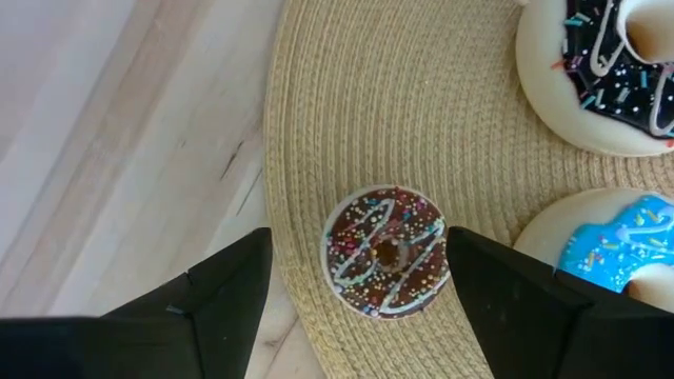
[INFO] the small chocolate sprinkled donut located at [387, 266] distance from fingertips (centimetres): 1.3
